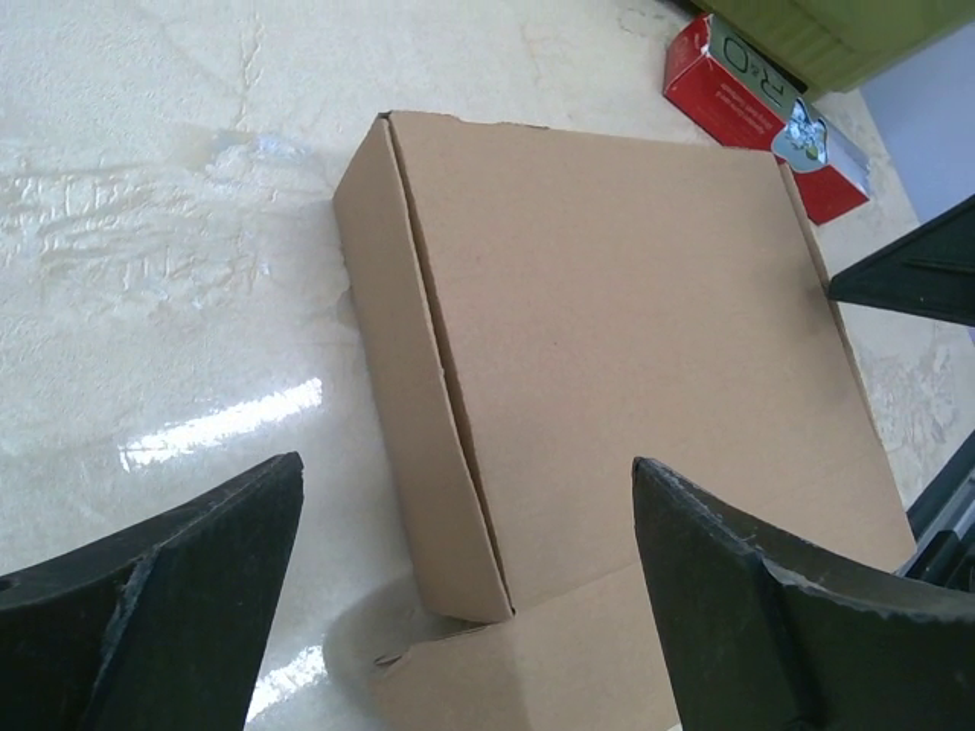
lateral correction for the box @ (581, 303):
Right.
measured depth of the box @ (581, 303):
23.9 centimetres.
